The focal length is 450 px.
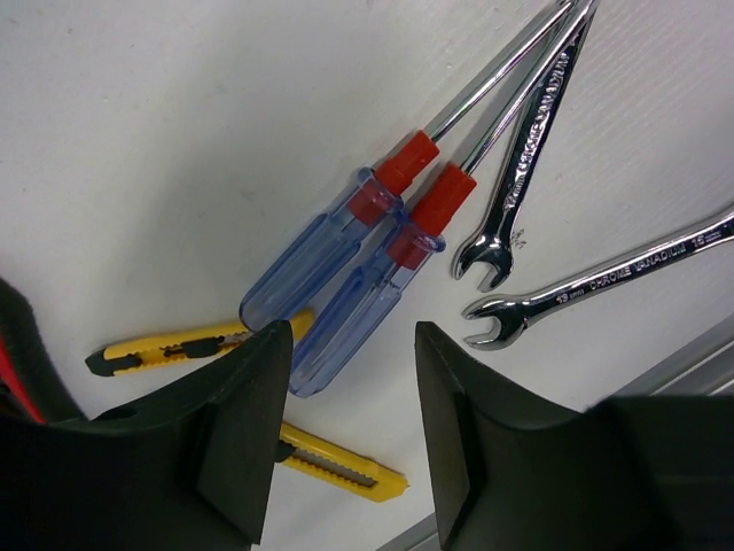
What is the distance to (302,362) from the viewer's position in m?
0.198

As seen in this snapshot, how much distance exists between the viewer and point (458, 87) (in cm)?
15.8

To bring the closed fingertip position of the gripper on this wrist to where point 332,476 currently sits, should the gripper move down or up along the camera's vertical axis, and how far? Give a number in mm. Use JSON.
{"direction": "down", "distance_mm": 91}

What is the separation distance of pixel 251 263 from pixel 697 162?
0.609 feet

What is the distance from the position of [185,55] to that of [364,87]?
60 millimetres

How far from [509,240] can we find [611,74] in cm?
7.0

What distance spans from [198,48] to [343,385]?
0.156m

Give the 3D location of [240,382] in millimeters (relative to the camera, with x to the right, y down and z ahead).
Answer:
(-27, 21, 93)

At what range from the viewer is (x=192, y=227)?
0.177 m

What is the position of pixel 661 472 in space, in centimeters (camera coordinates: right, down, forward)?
(2.1, 1.4, 3.2)

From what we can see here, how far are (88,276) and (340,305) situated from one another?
0.105 meters

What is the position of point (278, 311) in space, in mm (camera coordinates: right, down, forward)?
(-38, 12, 184)

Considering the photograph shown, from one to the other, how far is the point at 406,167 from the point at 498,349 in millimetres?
106

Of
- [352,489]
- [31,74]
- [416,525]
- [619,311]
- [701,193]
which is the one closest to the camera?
[31,74]

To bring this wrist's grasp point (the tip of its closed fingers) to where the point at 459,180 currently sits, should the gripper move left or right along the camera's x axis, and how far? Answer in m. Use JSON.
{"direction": "right", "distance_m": 0.038}

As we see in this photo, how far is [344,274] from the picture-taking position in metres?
0.185

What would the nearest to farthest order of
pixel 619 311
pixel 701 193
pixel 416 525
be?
pixel 701 193 → pixel 619 311 → pixel 416 525

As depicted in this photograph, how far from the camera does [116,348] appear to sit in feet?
0.643

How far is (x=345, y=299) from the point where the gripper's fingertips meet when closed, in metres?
0.036

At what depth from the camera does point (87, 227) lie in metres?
0.173

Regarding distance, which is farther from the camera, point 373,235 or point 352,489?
point 352,489

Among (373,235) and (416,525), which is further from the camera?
(416,525)

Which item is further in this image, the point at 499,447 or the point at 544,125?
the point at 544,125

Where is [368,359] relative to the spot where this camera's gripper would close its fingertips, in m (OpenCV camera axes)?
(0.005, 0.021, 0.067)

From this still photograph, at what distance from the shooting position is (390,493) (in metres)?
0.257

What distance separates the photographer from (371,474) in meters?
0.248

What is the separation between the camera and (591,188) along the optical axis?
181 mm
